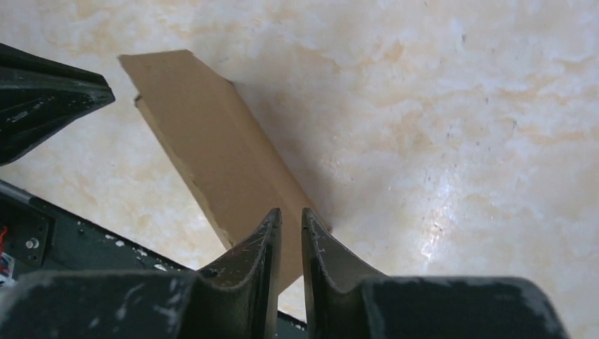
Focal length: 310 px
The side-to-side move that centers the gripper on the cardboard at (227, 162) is 4.3 centimeters left.
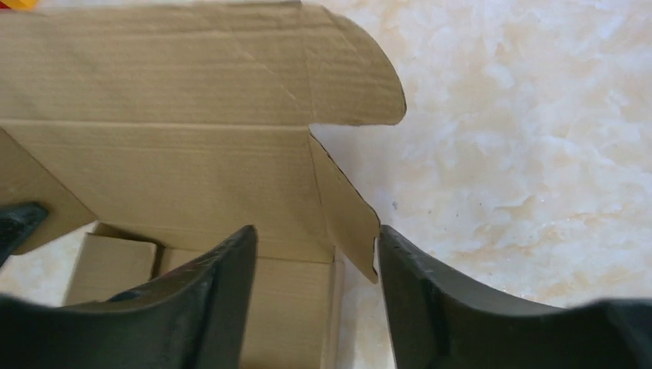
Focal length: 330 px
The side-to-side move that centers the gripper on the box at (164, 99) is 6.6 centimeters left.
